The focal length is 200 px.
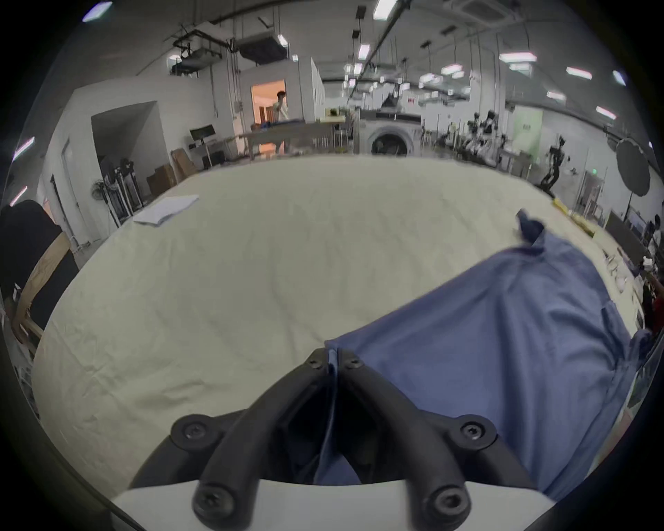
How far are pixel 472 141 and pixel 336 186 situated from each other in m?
5.794

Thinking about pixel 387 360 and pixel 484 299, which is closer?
pixel 387 360

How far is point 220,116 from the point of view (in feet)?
13.233

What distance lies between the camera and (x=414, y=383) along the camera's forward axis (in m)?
0.126

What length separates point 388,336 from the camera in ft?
0.501

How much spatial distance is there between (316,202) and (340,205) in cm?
4.5

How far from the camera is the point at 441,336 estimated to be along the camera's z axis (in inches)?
5.92

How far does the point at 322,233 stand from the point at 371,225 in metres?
0.076

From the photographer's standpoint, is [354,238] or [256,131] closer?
[354,238]

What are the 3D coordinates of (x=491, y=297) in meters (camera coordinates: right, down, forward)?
(0.176, 0.035, 0.169)

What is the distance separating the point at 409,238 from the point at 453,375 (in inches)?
7.38

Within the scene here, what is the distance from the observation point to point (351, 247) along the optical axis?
246mm

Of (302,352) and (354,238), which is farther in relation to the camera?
(354,238)

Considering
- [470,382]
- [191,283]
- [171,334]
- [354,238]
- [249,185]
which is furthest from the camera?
[249,185]

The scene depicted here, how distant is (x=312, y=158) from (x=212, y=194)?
1.485 feet

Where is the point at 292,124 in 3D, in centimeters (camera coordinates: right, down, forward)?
(-32.2, -113.2, 128.6)

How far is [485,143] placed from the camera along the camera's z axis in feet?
9.831

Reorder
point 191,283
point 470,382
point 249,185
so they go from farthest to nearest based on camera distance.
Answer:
point 249,185 > point 191,283 > point 470,382

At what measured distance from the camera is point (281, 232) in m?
0.275

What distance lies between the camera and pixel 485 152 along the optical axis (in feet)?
10.234

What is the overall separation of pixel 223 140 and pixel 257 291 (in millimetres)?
6318

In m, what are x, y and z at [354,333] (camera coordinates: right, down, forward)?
(0.018, 0.057, 0.156)

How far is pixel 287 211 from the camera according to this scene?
1.075 ft
